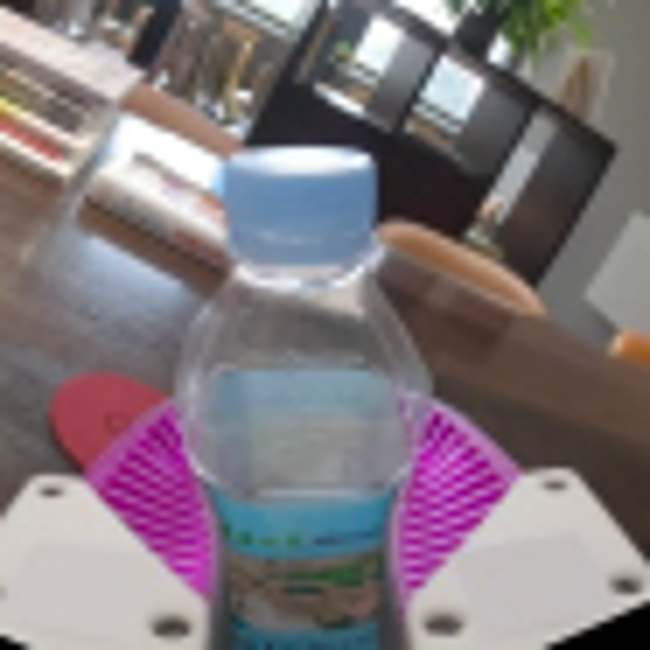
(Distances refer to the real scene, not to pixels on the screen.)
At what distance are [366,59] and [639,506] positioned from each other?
5814 mm

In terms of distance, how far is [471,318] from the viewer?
0.845 m

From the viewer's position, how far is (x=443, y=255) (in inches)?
41.41

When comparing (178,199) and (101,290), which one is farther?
(178,199)

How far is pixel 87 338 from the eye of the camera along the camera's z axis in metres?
0.354

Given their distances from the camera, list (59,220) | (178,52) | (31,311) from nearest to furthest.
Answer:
(31,311), (59,220), (178,52)

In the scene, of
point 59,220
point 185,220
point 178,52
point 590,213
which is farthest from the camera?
point 590,213

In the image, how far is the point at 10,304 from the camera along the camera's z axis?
33.5cm

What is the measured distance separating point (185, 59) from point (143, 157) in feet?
3.918

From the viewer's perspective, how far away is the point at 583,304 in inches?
166.41

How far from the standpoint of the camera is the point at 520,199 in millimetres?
2312

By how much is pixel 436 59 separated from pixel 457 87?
446.3cm

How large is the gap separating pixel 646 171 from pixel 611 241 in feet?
1.898

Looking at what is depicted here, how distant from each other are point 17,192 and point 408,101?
1468 mm

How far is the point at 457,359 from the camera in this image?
2.203 ft

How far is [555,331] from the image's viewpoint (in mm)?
1045

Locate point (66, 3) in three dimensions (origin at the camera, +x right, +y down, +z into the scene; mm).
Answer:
(-778, -916, 1514)

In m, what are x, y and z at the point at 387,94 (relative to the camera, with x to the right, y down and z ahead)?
(0.208, -0.726, 1.848)

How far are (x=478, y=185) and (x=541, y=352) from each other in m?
1.091

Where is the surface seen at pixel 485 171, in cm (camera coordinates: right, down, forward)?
(52.7, -47.8, 189.7)

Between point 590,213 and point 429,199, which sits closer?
point 429,199

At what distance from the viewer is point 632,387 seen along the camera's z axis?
969mm
